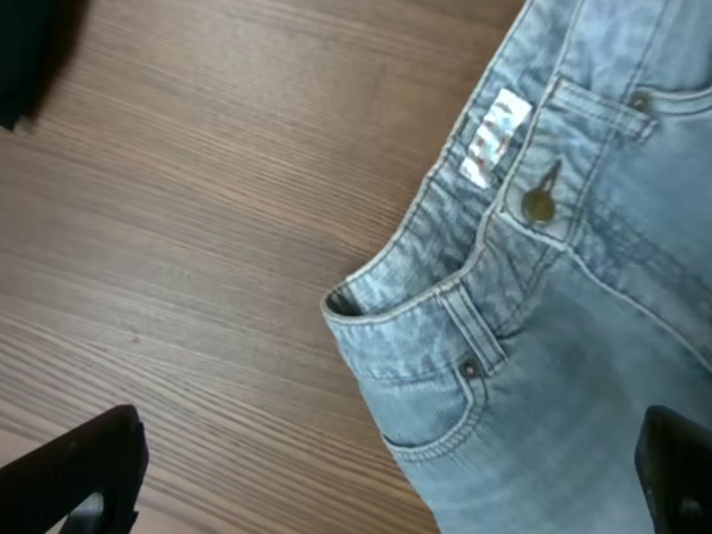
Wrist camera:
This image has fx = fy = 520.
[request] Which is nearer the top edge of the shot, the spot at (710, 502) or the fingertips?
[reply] The fingertips
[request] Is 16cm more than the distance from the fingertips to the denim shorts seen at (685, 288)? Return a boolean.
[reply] False
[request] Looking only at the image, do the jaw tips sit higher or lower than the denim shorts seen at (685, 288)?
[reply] Lower
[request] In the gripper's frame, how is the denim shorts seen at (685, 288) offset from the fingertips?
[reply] 16.0cm to the right; 7.1cm down; 17.3cm forward
